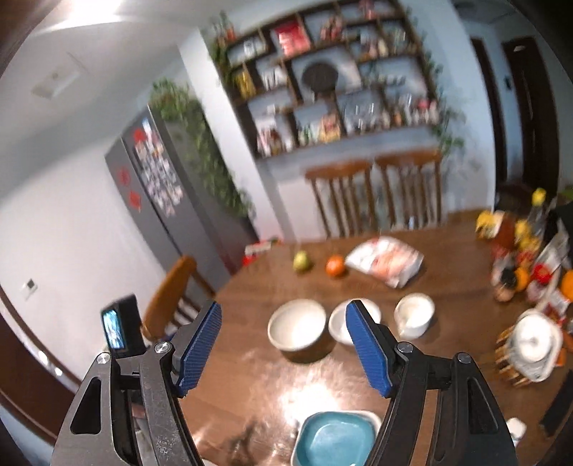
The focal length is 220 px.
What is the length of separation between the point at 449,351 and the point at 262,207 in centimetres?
151.6

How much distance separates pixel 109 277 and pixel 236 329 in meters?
1.605

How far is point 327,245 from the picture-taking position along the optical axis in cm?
80.9

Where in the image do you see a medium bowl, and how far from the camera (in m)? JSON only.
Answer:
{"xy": [338, 324], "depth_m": 0.459}

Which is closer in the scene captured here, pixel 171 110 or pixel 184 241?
pixel 171 110

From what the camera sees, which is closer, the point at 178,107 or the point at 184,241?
the point at 178,107

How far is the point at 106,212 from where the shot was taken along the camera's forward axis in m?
1.435

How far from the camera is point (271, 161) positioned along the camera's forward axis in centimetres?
159.2

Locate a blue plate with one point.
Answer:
(337, 439)

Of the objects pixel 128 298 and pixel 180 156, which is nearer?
pixel 128 298

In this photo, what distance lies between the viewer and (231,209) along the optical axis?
1.573 metres

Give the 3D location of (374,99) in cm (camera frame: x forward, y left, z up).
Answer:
(107.6, -55.9, 90.2)

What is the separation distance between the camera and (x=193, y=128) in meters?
1.242

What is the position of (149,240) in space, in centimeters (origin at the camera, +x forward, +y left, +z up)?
(167.4, 118.9, 3.8)

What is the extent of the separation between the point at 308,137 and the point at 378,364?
4.748 feet

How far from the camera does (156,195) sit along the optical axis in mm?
1335

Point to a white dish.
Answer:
(530, 341)

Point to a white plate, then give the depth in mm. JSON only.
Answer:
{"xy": [371, 418], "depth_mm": 278}

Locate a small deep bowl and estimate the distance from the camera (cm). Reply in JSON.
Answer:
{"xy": [415, 315], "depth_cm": 38.7}

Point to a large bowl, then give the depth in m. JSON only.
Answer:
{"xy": [297, 330], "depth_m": 0.521}

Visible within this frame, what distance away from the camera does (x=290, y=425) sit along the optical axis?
31.8 cm

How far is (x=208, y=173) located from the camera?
1.389 meters

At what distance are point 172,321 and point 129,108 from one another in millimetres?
2181
